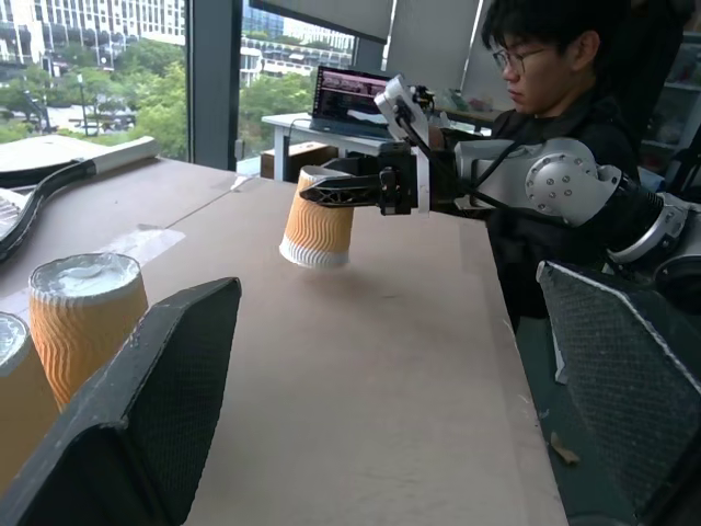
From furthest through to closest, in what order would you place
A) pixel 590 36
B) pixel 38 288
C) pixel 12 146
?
pixel 590 36
pixel 12 146
pixel 38 288

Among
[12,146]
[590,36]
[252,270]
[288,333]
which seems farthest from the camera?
[590,36]

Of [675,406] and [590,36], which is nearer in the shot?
[675,406]

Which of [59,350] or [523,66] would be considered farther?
[523,66]

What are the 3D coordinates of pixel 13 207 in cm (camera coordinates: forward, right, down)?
(40.4, -31.9, -5.5)

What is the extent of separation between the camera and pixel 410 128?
1.188 feet

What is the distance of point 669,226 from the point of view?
1.125 feet

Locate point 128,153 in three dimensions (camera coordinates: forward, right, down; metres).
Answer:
(0.651, -0.337, -0.169)

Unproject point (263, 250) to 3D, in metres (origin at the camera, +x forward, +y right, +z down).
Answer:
(0.464, -0.094, -0.016)

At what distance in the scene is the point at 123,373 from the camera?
0.062m

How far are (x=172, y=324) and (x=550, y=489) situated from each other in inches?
10.01

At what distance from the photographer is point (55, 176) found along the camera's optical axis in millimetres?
503

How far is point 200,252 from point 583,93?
77.4cm

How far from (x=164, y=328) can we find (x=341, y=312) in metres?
0.316

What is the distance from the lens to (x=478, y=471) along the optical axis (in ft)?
0.819

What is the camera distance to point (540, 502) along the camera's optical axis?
235mm

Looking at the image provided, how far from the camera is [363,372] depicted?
315mm

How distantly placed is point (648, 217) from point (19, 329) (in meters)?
0.421

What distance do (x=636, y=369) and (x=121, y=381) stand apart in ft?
0.256

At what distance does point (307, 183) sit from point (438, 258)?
0.205m

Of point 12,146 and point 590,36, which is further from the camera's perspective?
point 590,36

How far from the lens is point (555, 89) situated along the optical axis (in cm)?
81.4

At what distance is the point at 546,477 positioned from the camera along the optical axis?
0.251 metres
